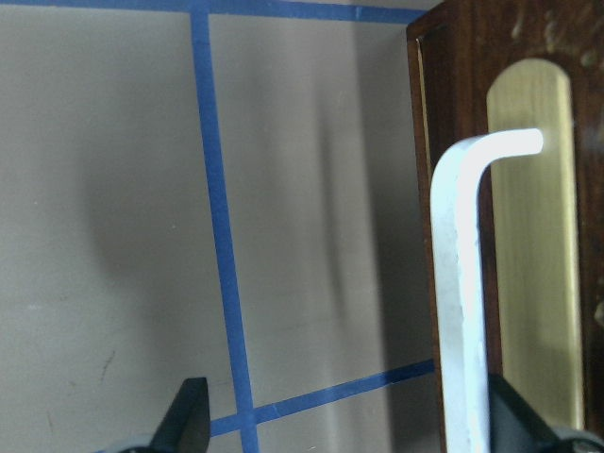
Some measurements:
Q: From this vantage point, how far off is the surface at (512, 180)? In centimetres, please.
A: It's 15.9 cm away.
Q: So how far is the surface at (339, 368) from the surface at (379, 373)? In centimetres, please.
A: Somewhere around 3.2 cm.
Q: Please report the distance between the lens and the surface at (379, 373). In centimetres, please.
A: I'd say 29.7 cm.
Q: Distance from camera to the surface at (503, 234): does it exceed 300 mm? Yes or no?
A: No.
